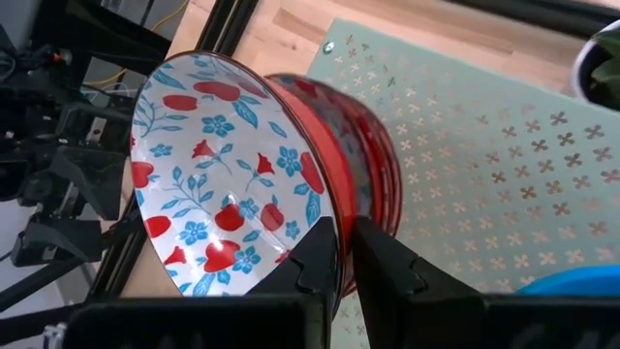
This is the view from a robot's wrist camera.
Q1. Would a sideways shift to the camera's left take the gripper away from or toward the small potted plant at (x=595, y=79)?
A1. Away from

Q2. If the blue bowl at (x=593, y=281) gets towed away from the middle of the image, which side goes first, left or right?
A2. Right

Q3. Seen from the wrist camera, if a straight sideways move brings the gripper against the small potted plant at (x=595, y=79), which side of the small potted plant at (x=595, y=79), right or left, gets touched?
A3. Left

